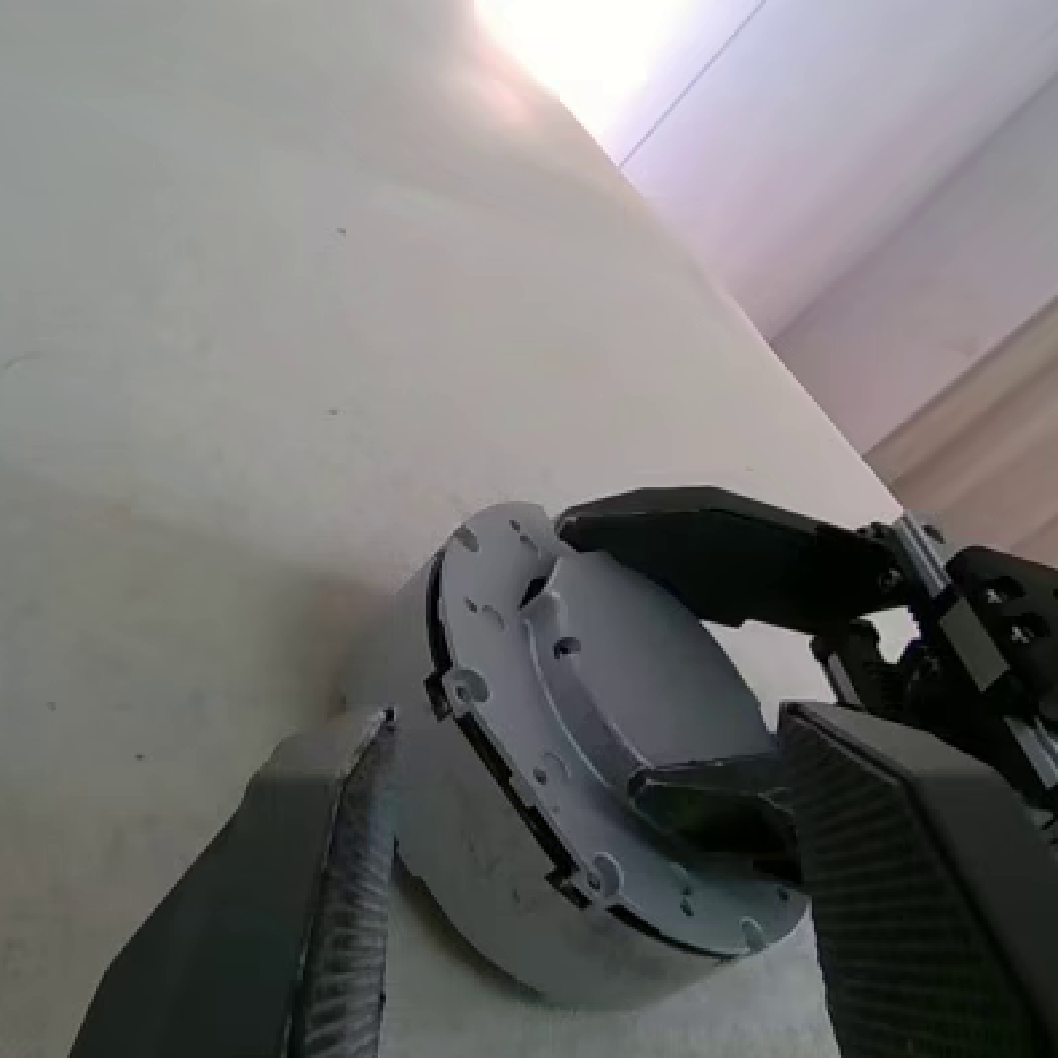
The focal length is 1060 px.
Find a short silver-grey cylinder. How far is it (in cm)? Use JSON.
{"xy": [542, 676], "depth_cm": 18.6}
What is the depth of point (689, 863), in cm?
18.0
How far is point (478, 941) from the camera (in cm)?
18.0
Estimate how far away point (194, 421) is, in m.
0.226
